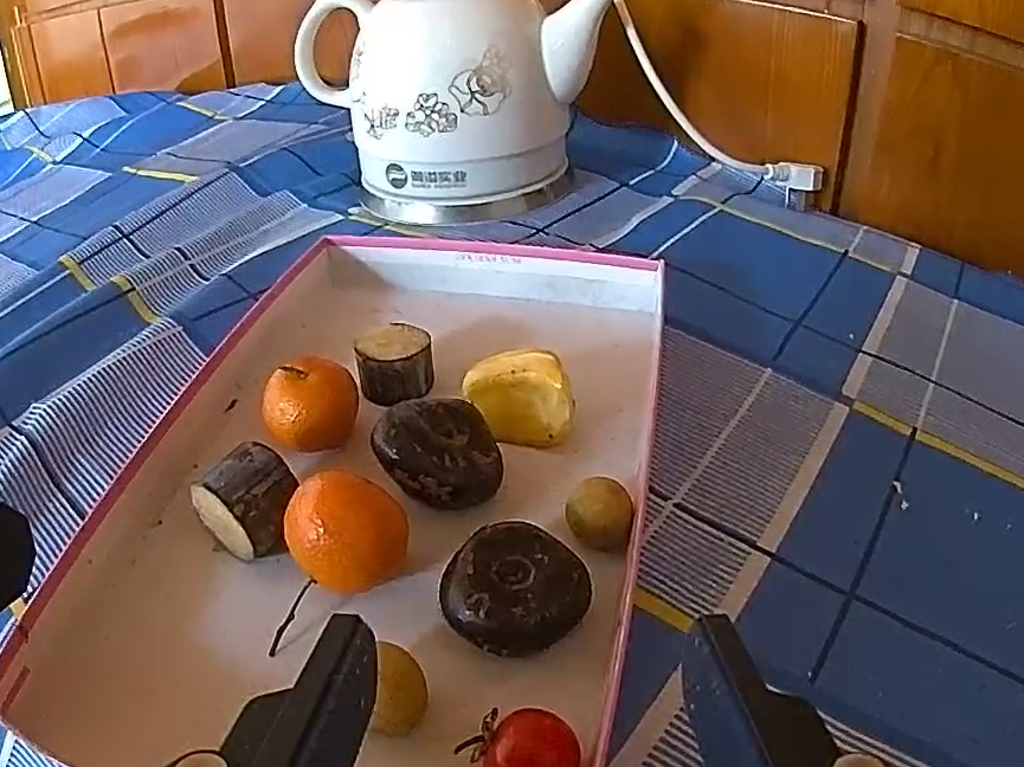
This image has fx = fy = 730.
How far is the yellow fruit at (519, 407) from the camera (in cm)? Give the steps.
Physical span ≈ 4.0 cm
Opposite edges: (508, 350), (528, 446)
Apparent span = √((528 - 508)² + (446 - 350)²) = 98 px
Depth = focal length × physical span / apparent span = 730 × 4.0 / 98 = 29.8 cm
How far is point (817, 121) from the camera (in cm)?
48.1
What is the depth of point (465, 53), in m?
0.401
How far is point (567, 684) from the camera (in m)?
0.218
